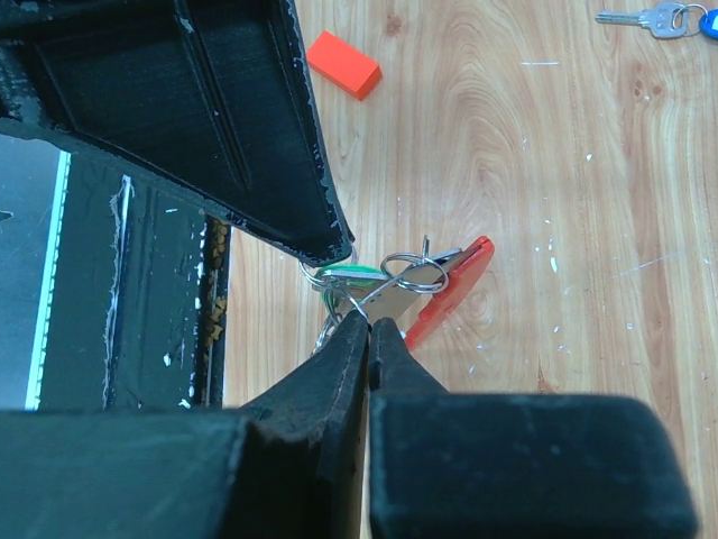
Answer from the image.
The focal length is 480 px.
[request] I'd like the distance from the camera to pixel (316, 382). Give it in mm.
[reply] Close to 93 millimetres.
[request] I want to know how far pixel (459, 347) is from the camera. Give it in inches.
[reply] 11.3 inches, roughly.
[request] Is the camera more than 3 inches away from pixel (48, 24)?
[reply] Yes
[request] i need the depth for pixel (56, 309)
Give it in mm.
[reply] Somewhere near 361 millimetres.
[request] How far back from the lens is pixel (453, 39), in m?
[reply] Pixel (453, 39) sits about 0.321 metres away.
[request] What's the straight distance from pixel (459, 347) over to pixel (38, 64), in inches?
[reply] The distance is about 9.4 inches.
